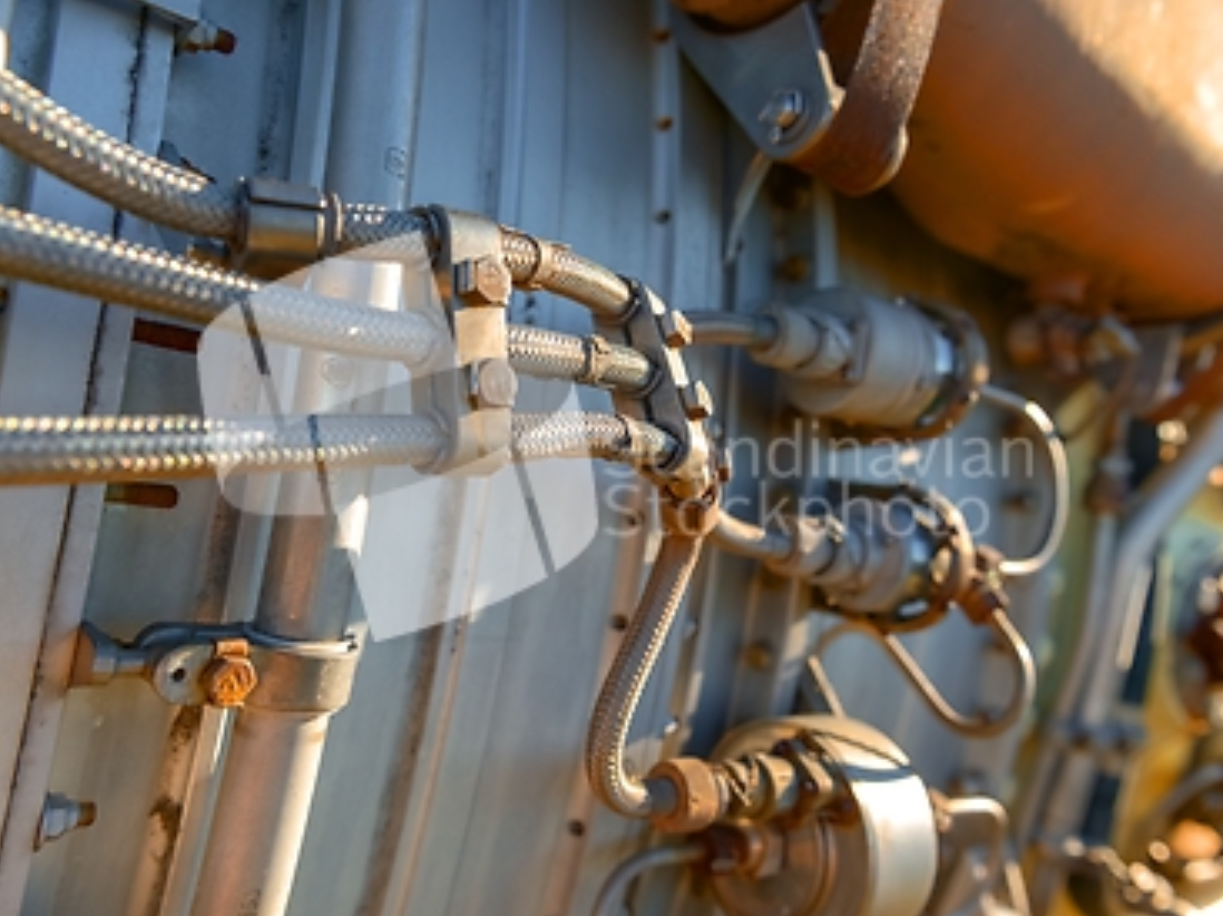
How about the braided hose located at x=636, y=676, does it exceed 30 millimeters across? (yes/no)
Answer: No
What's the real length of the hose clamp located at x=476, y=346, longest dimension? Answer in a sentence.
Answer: A ruler laid along the hose clamp located at x=476, y=346 would read about 78 millimeters.
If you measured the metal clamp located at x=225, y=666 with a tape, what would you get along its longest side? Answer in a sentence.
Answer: Lengthwise, the metal clamp located at x=225, y=666 comes in at around 86 millimeters.
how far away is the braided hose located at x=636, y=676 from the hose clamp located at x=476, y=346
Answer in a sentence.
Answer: The segment joining the hose clamp located at x=476, y=346 and the braided hose located at x=636, y=676 has a length of 148 millimeters.
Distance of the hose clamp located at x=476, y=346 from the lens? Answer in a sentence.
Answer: The distance from the camera to the hose clamp located at x=476, y=346 is 378 millimeters.
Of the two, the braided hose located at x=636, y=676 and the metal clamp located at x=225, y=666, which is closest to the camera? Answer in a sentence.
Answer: For the braided hose located at x=636, y=676 versus the metal clamp located at x=225, y=666, closer to the camera is the metal clamp.
